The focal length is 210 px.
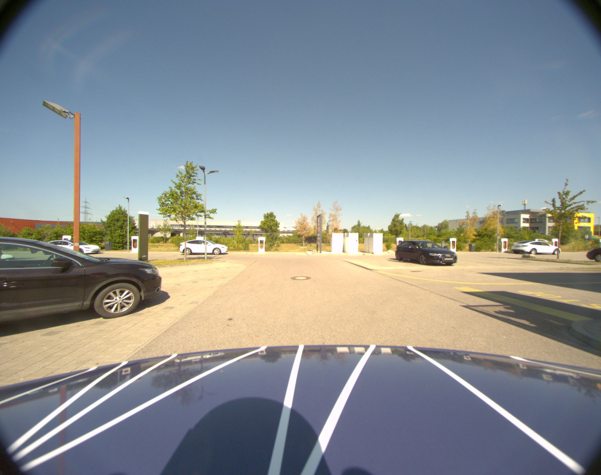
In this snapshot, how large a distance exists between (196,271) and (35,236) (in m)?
29.4

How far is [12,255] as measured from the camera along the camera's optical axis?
3311mm

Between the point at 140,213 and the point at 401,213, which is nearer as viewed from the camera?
the point at 140,213

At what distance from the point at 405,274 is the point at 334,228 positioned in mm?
33733

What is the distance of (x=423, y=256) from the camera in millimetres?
12135

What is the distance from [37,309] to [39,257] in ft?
2.82

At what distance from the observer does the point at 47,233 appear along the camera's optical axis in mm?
24624

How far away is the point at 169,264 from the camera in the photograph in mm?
12742

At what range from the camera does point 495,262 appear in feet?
47.1

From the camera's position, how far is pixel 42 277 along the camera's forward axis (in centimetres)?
350

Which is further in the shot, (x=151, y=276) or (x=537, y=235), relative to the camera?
(x=537, y=235)

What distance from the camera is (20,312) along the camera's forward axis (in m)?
3.28

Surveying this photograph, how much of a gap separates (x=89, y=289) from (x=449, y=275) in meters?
11.7

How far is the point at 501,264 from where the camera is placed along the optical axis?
1321 cm

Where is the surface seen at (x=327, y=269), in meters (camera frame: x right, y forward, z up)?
(1.32, 10.85, -1.54)

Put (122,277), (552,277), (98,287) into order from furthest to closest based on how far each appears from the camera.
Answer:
(552,277) > (122,277) > (98,287)

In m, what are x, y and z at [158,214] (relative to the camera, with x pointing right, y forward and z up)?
(-7.94, 11.73, 1.40)

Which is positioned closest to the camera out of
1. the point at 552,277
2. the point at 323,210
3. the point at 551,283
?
the point at 551,283

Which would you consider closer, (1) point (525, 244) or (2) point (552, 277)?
(2) point (552, 277)

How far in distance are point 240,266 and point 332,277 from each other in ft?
21.0

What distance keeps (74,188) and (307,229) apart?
35.1 m

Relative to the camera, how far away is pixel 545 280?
8033 mm

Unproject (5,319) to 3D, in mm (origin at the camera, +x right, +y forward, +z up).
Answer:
(-4432, 3156, -1187)
